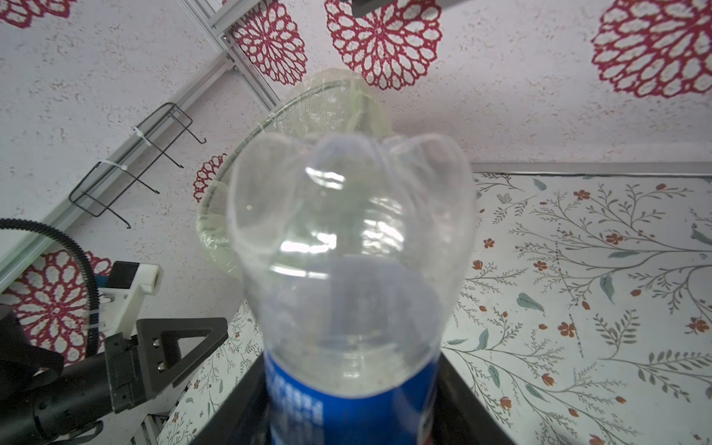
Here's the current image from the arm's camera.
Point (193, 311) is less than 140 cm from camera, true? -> yes
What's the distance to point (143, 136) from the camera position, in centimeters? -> ~50.3 cm
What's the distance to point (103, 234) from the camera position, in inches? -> ~19.9 in
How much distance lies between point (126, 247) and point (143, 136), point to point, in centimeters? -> ~22.0 cm
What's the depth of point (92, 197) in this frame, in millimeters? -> ~456 mm
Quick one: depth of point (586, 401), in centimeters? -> ~28.5 cm
